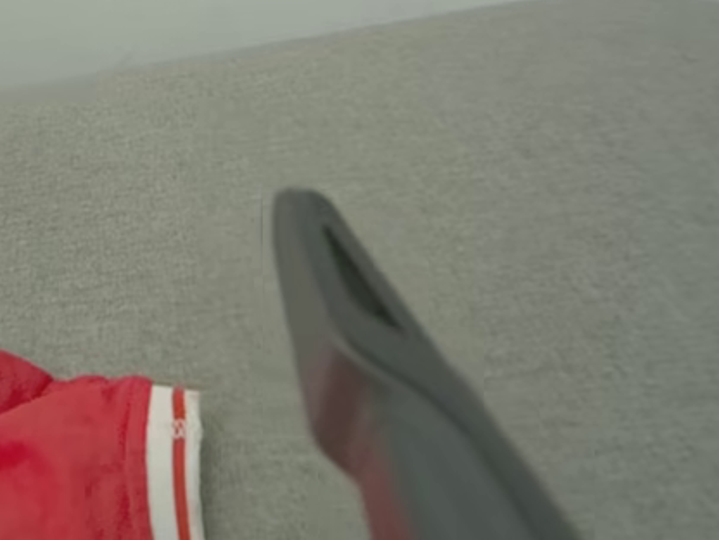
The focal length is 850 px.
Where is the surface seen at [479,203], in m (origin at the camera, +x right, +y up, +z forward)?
(0.043, 0.026, 0.342)

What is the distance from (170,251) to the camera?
312mm

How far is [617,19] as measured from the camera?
1.536 feet

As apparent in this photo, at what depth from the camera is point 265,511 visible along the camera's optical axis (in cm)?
24.2

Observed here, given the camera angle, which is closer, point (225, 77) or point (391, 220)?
point (391, 220)

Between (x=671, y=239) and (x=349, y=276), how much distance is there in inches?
10.09

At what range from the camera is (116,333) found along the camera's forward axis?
0.28 meters

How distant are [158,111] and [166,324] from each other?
14.6cm

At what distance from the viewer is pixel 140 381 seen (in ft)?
0.79

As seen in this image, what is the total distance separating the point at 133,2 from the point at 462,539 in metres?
0.58

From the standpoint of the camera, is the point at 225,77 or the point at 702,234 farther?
the point at 225,77

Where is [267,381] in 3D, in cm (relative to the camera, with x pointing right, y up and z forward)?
(-2.9, -3.5, 27.2)

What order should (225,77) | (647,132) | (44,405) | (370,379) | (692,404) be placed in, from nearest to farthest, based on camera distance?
1. (370,379)
2. (44,405)
3. (692,404)
4. (647,132)
5. (225,77)

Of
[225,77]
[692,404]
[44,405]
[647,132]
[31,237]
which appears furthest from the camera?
[225,77]

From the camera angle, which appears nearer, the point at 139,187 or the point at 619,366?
the point at 619,366

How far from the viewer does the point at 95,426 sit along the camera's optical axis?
0.743 ft

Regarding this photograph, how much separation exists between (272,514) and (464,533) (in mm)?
173

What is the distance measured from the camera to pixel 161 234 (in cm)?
31.9

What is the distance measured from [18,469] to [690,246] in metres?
0.23

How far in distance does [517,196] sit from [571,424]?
4.08 inches

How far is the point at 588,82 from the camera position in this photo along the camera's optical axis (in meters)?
0.41

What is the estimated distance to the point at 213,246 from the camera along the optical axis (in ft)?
1.04

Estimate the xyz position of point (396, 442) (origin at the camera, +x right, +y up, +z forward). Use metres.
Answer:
(0.003, -0.015, 0.083)
